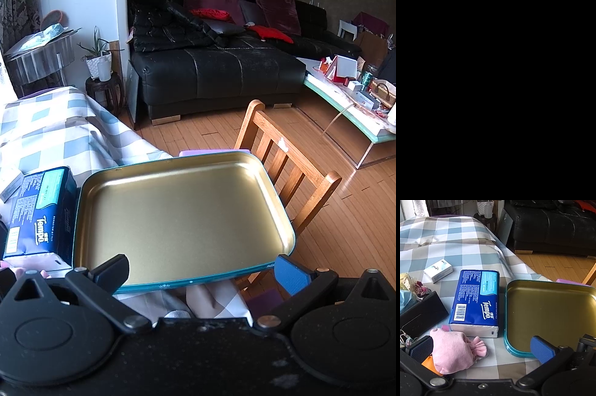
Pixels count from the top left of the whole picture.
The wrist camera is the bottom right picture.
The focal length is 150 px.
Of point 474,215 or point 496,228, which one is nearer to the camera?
point 474,215

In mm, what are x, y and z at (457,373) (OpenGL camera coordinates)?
(-80, -152, -270)

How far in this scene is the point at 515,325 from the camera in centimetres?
35.2

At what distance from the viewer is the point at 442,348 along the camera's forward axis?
0.240 m

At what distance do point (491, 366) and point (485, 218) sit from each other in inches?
44.27

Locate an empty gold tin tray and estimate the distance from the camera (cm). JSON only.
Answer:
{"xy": [556, 312], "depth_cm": 38.5}

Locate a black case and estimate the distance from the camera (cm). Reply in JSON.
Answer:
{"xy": [414, 318], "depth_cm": 29.6}

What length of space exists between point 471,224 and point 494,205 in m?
0.642

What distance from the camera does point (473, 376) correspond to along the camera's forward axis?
27.0 centimetres

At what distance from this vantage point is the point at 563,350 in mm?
91

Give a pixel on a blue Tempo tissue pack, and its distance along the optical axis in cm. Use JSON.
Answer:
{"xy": [477, 299], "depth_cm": 31.5}

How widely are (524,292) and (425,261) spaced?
13.80 inches

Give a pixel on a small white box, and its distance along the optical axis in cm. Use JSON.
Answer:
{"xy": [438, 270], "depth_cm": 41.4}

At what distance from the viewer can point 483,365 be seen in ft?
0.945

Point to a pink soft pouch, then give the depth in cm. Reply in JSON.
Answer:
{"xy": [451, 354], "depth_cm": 23.8}

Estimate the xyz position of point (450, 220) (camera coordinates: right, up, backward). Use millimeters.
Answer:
(-239, 409, -688)

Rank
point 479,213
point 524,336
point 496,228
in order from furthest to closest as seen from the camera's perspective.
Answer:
point 496,228, point 479,213, point 524,336

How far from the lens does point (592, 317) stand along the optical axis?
1.245 ft

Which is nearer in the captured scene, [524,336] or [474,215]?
[524,336]

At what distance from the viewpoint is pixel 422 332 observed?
0.311 meters

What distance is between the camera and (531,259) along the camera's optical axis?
119.2cm

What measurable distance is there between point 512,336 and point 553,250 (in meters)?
1.104
